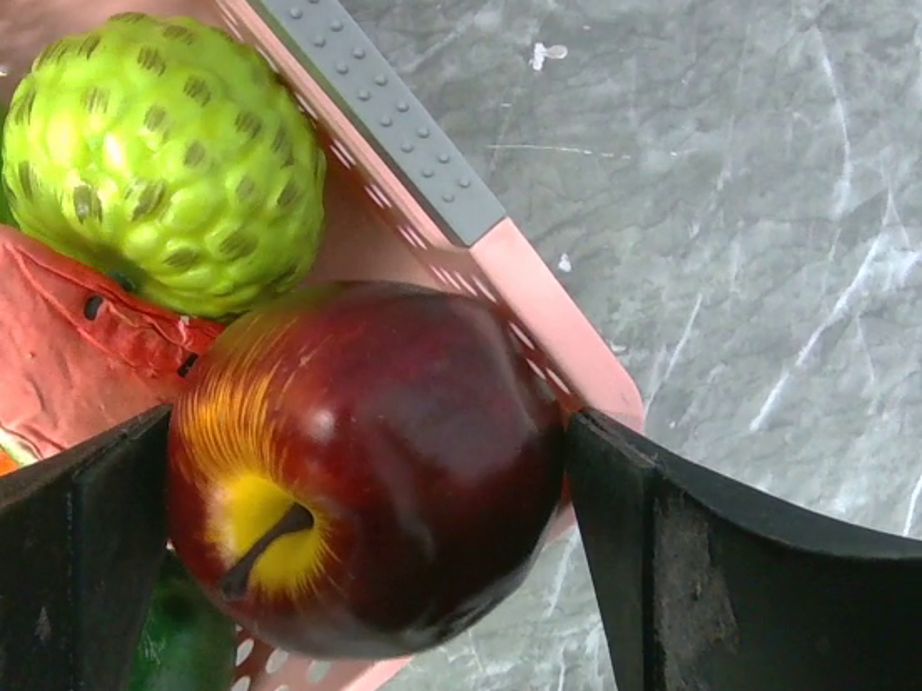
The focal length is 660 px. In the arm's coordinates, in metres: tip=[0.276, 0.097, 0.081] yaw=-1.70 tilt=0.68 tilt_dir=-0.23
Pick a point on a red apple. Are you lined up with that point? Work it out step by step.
Red apple: at (366, 433)
Going straight down, the gripper lands at: (386, 414)
Error right in the picture ≈ -0.006 m
Error up in the picture ≈ 0.012 m, ignoring height (the point only appears below the landing spot because of the viewpoint)
Picture right, in the arm's axes = (cos(yaw), sin(yaw)) = (cos(-1.70), sin(-1.70)) = (-0.129, -0.992)
Picture up, in the arm's axes = (-sin(yaw), cos(yaw)) = (0.992, -0.129)
Move = error right × picture right + error up × picture up = -0.006 × (-0.129, -0.992) + 0.012 × (0.992, -0.129) = (0.013, 0.004) m
Target = tip + move = (0.276, 0.097) + (0.013, 0.004) = (0.289, 0.101) m
Distance to move = √(0.013² + 0.004²) = 0.014 m
Lined up (within 0.02 m)? 0.014 < 0.02, so yes
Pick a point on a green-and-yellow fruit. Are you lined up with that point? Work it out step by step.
Green-and-yellow fruit: at (166, 162)
Going straight down, the gripper lands at: (386, 414)
Error right in the picture ≈ -0.044 m
Error up in the picture ≈ 0.055 m
Picture right, in the arm's axes = (cos(yaw), sin(yaw)) = (cos(-1.70), sin(-1.70)) = (-0.129, -0.992)
Picture up, in the arm's axes = (-sin(yaw), cos(yaw)) = (0.992, -0.129)
Move = error right × picture right + error up × picture up = -0.044 × (-0.129, -0.992) + 0.055 × (0.992, -0.129) = (0.060, 0.037) m
Target = tip + move = (0.276, 0.097) + (0.060, 0.037) = (0.336, 0.134) m
Distance to move = √(0.060² + 0.037²) = 0.070 m
Lined up (within 0.02 m)? 0.070 ≥ 0.02, so no
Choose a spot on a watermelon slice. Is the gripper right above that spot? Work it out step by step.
Watermelon slice: at (55, 354)
Going straight down, the gripper lands at: (386, 414)
Error right in the picture ≈ -0.062 m
Error up in the picture ≈ 0.020 m
Picture right, in the arm's axes = (cos(yaw), sin(yaw)) = (cos(-1.70), sin(-1.70)) = (-0.129, -0.992)
Picture up, in the arm's axes = (-sin(yaw), cos(yaw)) = (0.992, -0.129)
Move = error right × picture right + error up × picture up = -0.062 × (-0.129, -0.992) + 0.020 × (0.992, -0.129) = (0.028, 0.059) m
Target = tip + move = (0.276, 0.097) + (0.028, 0.059) = (0.304, 0.156) m
Distance to move = √(0.028² + 0.059²) = 0.065 m
Lined up (within 0.02 m)? 0.065 ≥ 0.02, so no
